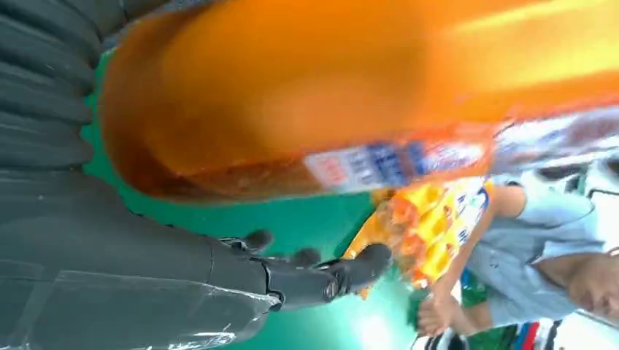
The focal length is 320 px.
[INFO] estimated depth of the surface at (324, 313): 47.5 centimeters
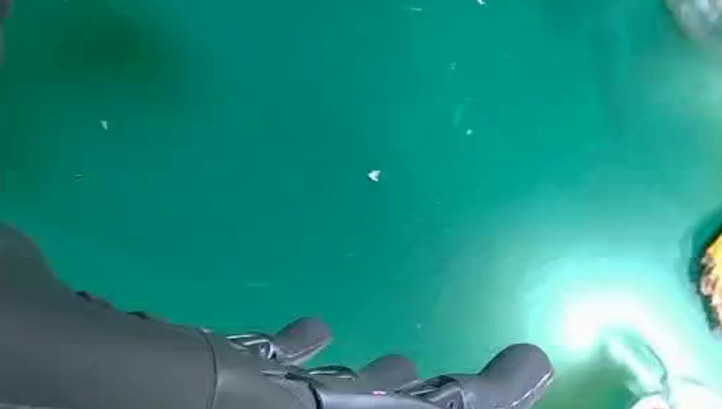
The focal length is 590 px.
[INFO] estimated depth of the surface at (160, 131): 18.7 centimeters
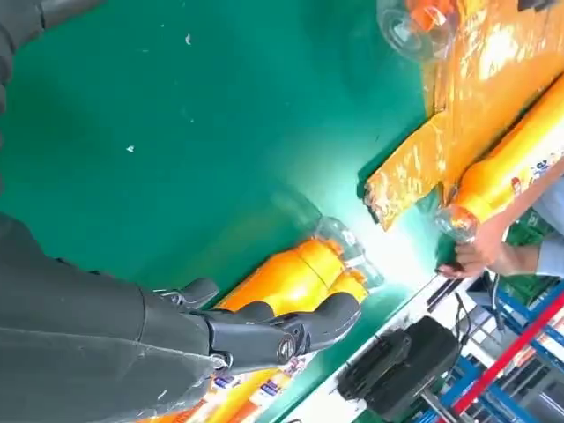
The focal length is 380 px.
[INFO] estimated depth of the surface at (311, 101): 32.6 centimeters
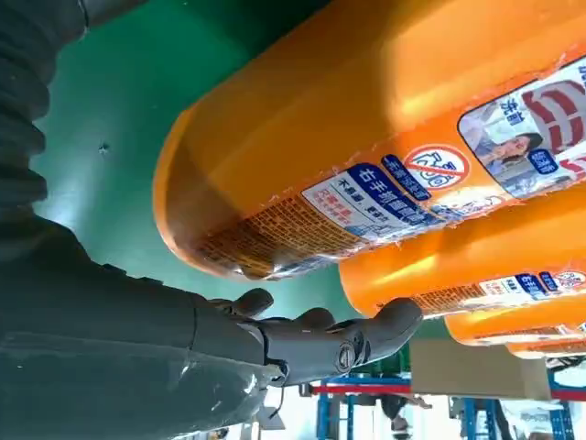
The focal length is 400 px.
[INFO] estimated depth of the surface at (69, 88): 18.6 centimeters
